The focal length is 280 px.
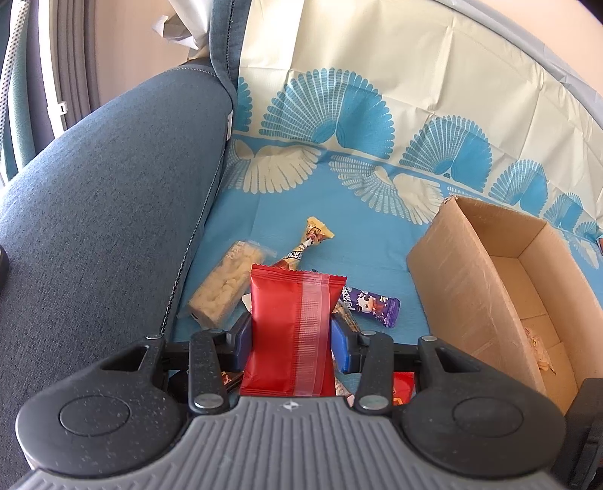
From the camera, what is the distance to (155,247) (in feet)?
0.683

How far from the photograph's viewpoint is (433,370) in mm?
71

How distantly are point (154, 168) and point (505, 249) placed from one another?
543 mm

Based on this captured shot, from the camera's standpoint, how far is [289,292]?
0.148m

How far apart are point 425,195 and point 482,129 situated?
235mm

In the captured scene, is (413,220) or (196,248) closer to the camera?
(196,248)

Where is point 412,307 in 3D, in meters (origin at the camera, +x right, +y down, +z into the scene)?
(0.161, 0.074, 0.355)

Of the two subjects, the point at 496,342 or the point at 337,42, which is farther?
the point at 337,42

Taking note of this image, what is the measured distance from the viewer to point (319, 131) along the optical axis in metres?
0.485

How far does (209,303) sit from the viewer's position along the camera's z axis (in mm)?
278

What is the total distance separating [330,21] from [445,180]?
1.415 feet

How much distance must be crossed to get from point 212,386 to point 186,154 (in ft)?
0.886

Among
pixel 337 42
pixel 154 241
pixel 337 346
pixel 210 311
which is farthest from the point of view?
pixel 337 42

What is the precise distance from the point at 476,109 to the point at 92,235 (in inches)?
27.80

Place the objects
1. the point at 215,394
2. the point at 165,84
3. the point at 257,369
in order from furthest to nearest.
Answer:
the point at 165,84, the point at 257,369, the point at 215,394

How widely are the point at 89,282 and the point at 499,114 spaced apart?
0.781 m

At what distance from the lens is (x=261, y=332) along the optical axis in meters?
0.141

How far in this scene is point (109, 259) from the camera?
15.6cm

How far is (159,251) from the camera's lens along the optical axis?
0.215m

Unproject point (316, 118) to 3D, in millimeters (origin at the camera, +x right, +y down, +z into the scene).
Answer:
(40, -246, 471)

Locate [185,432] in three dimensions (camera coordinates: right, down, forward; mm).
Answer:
(-24, 40, 49)

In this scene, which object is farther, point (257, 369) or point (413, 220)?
point (413, 220)

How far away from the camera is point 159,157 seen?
23.5 cm
